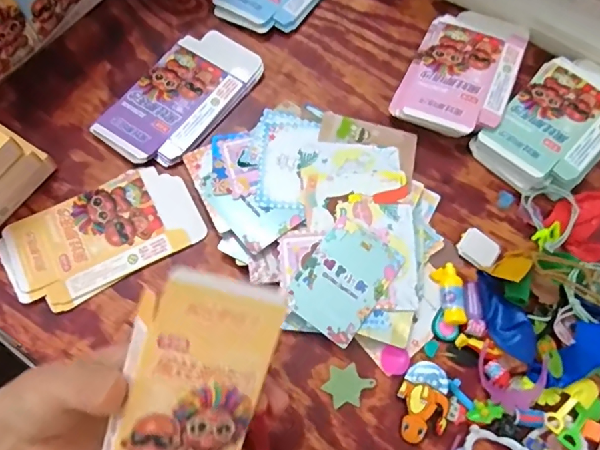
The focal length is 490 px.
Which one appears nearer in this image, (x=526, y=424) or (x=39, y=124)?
(x=526, y=424)

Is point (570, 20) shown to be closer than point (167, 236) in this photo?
No

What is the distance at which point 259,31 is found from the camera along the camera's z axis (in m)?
0.485

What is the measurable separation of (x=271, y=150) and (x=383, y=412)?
230 millimetres

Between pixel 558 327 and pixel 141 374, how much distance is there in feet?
0.990

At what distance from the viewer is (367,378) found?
0.371 m

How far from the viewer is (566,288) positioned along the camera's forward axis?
0.384 m

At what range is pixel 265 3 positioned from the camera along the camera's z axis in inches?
19.37

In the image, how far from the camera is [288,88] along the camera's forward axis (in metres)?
0.472

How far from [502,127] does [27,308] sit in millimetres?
421

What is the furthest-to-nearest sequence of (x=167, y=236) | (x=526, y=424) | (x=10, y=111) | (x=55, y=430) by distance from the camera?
(x=10, y=111), (x=167, y=236), (x=526, y=424), (x=55, y=430)

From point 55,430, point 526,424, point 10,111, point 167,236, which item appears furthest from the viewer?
point 10,111

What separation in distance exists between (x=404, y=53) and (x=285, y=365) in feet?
1.048

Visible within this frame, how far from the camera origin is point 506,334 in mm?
365

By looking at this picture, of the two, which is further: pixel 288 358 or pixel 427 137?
pixel 427 137

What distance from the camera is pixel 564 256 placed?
397mm

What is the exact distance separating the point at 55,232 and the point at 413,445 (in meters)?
0.325

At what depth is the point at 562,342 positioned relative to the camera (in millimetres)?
368

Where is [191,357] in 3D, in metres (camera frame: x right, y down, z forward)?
(-0.055, 0.067, 0.247)

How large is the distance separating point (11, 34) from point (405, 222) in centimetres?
38.3

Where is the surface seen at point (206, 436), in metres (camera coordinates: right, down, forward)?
(-0.049, 0.110, 0.255)

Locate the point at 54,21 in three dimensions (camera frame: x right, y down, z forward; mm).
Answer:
(-234, -194, 467)

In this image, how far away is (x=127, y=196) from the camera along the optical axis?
16.47 inches
